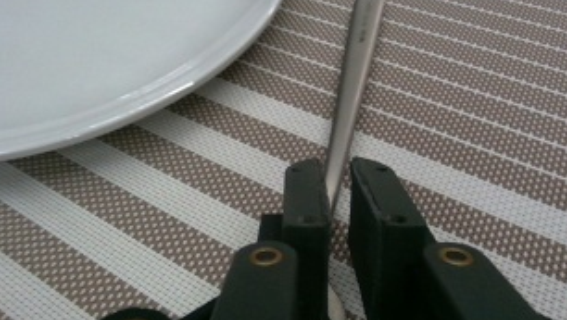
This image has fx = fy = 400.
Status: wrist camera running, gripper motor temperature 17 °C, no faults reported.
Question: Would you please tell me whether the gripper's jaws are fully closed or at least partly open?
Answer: The jaws are at least partly open, with a gap visible between them.

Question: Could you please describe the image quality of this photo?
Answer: The image is somewhat soft and low in resolution, but the main objects are still recognizable.

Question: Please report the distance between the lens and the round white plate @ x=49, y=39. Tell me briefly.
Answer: In camera coordinates, the round white plate @ x=49, y=39 has a depth of 0.174 meters.

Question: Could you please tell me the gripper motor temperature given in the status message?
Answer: 17 °C

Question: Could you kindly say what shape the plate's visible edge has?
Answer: The plate's visible edge is smoothly curved, as on a round plate.

